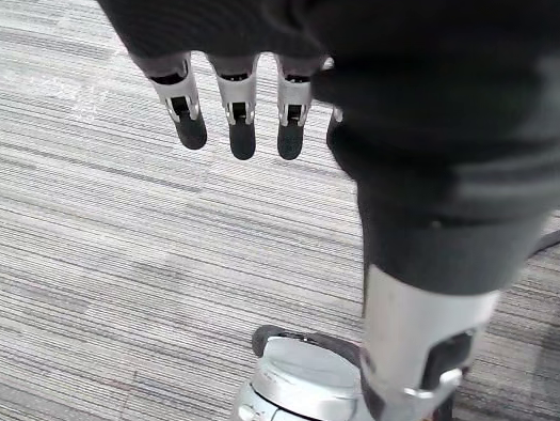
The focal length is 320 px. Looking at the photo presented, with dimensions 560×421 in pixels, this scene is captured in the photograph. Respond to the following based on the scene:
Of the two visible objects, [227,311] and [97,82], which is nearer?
[227,311]

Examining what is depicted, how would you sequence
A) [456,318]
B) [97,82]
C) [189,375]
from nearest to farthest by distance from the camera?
[456,318] → [189,375] → [97,82]

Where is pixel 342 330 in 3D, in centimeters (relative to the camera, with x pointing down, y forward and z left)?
(22.4, 58.8, -11.7)

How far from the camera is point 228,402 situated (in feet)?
1.793

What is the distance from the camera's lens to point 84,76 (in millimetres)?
843

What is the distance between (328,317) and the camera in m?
0.597

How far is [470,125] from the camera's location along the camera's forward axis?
0.037 meters

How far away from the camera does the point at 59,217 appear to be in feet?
2.243

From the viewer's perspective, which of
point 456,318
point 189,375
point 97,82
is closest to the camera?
point 456,318

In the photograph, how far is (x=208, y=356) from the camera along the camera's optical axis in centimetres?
57.6

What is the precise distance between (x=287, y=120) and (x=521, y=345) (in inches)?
25.76

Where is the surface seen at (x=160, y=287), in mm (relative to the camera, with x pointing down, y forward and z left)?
(153, 624, 236)

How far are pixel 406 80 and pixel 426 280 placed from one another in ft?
0.104

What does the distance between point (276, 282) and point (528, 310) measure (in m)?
0.473

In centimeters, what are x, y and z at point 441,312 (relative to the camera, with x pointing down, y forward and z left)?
(1.8, 5.7, -2.9)

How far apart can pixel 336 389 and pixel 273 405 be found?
0.147 ft

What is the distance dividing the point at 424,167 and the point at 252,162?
704 millimetres

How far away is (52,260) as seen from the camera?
0.648 metres

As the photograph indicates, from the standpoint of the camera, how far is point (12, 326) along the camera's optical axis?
600 mm

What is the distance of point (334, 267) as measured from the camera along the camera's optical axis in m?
0.635

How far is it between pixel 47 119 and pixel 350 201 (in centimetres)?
74.7

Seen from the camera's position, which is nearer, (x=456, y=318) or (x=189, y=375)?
(x=456, y=318)
